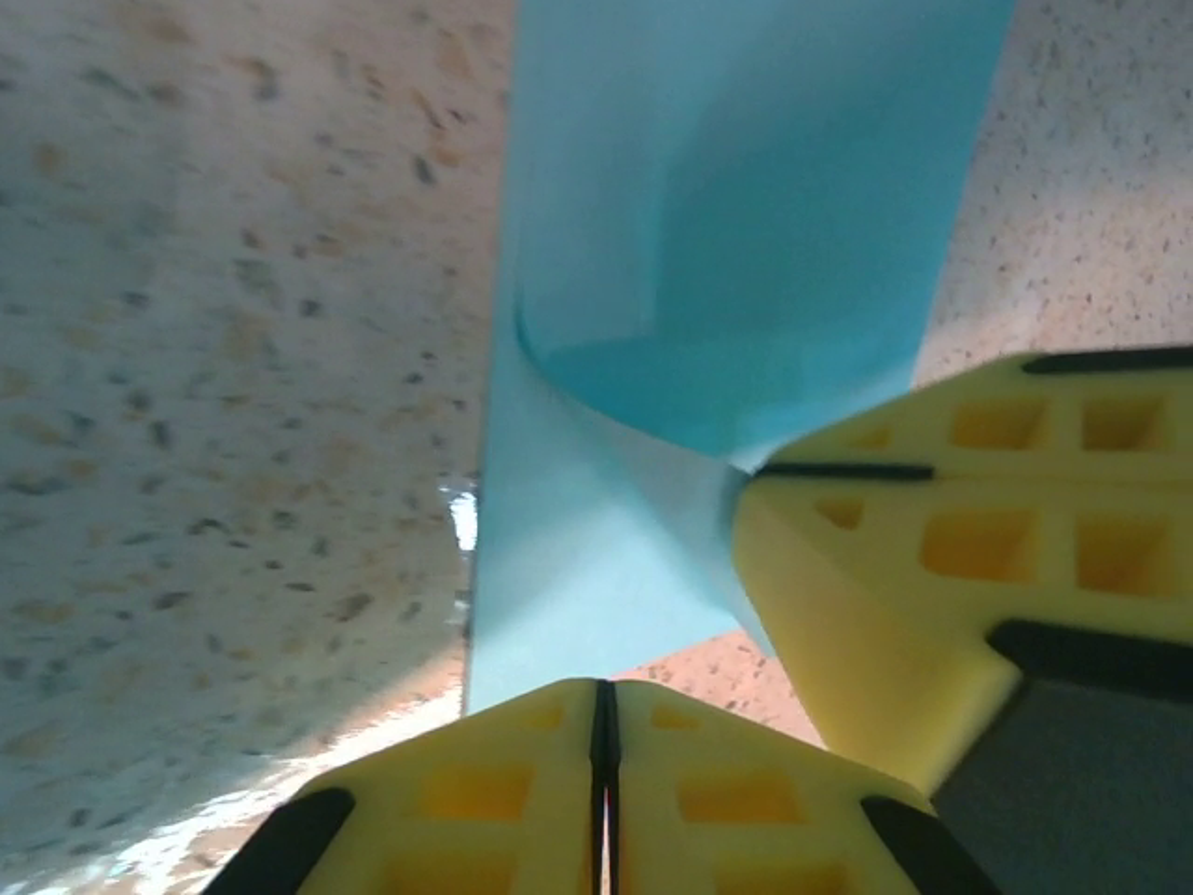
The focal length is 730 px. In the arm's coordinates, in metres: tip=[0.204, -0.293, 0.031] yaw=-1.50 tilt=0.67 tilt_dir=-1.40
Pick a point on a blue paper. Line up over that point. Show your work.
Blue paper: pixel (735, 176)
Spot straight below the gripper: (517, 630)
Error right in the picture ≈ 0.039 m
Error up in the picture ≈ 0.063 m
Picture right, in the arm's axes = (cos(yaw), sin(yaw)) = (cos(-1.50), sin(-1.50)) = (0.071, -0.997)
Picture up, in the arm's axes = (-sin(yaw), cos(yaw)) = (0.997, 0.071)
Move = error right * picture right + error up * picture up = 0.039 * (0.071, -0.997) + 0.063 * (0.997, 0.071) = (0.066, -0.034) m
Target = tip + move = (0.204, -0.293) + (0.066, -0.034) = (0.270, -0.327) m
Distance to move = sqrt(0.066^2 + (-0.034)^2) = 0.074 m
Already lined up (within 0.02 m)? 0.074 >= 0.02, so no
